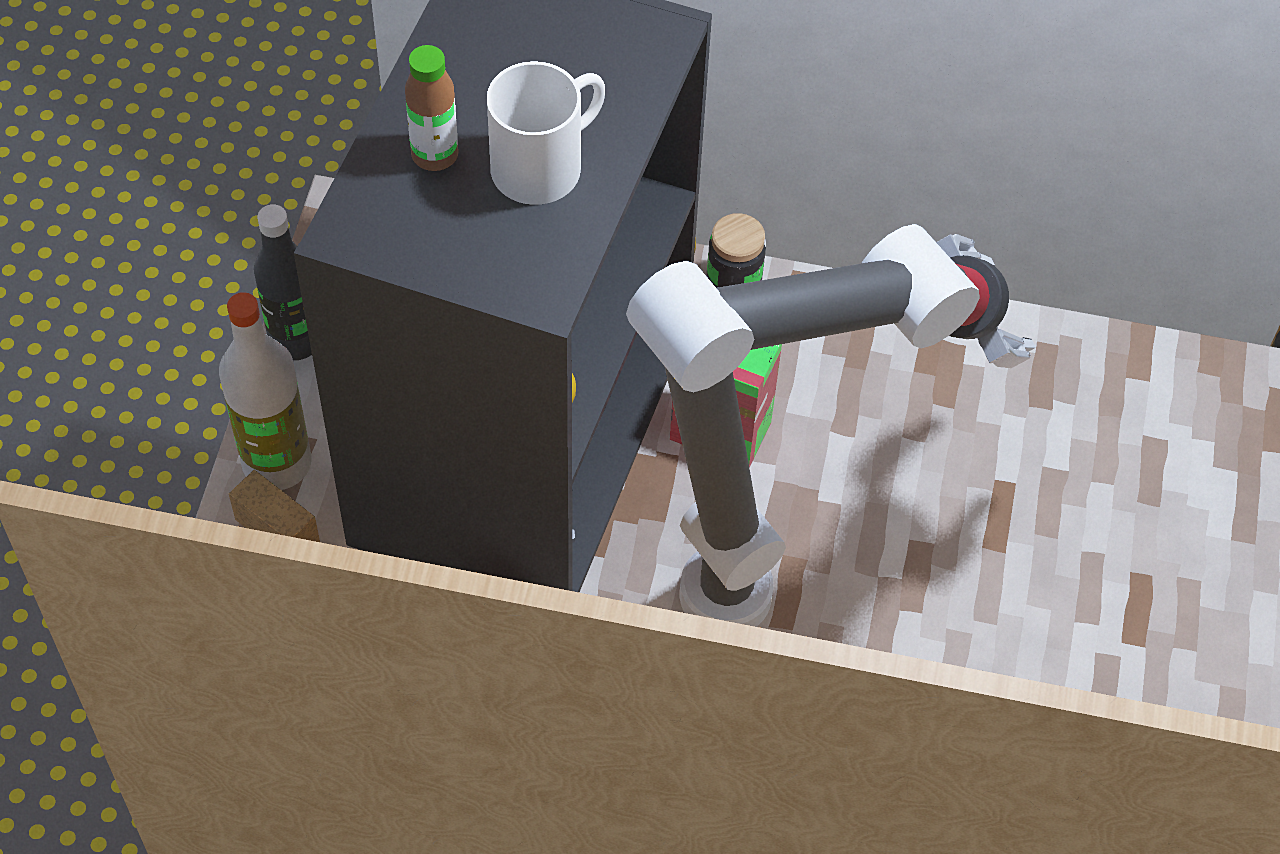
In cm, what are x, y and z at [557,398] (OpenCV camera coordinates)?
(-7.3, -2.5, 206.5)

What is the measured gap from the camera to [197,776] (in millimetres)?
2350

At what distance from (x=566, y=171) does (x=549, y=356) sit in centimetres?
16.3

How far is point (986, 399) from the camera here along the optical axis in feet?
8.490

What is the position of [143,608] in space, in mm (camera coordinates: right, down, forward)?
(-433, 158, 2023)

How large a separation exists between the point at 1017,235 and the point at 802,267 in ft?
1.551

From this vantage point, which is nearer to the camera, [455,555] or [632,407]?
[455,555]

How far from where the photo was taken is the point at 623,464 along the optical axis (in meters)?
2.521

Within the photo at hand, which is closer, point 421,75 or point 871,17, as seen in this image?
point 421,75

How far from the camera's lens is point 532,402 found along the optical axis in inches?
82.13

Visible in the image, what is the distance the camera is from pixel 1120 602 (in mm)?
2460

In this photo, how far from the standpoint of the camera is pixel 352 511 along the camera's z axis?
2.401 meters

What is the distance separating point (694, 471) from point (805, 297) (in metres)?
0.259

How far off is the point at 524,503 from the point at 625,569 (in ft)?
0.810

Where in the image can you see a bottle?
(263, 399)

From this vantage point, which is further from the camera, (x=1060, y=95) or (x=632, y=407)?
(x=1060, y=95)

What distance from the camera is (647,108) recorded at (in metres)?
2.107

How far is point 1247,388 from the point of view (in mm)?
2603
